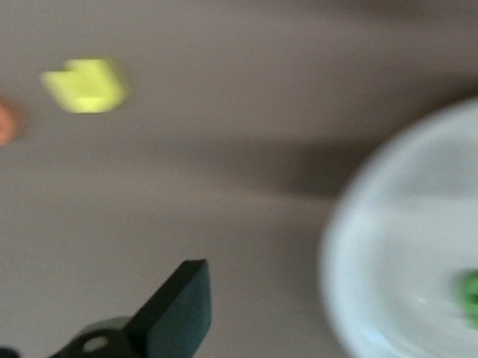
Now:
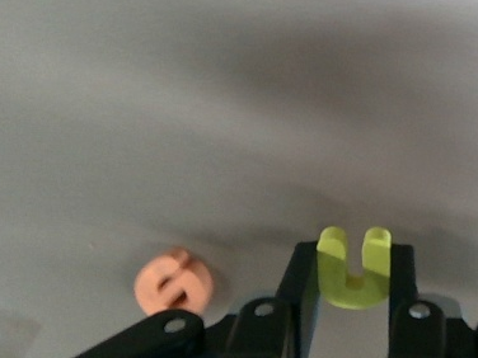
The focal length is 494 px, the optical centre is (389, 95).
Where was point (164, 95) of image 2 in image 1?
out of view
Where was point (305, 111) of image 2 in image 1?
out of view
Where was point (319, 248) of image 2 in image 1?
on the gripper
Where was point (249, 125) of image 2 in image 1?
out of view
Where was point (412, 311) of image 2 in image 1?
on the gripper
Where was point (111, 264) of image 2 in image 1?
out of view
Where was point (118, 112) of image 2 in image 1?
out of view
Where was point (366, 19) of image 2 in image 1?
out of view
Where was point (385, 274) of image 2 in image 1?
on the gripper
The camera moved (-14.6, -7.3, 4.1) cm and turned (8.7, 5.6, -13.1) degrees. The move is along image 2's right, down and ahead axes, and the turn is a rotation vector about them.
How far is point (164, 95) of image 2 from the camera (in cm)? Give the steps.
Same point in image 1: out of view, so can't triangulate
Depth by eye ≈ 17.0 cm
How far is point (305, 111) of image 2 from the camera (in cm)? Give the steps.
Same point in image 1: out of view, so can't triangulate
Depth by eye ≈ 17.0 cm
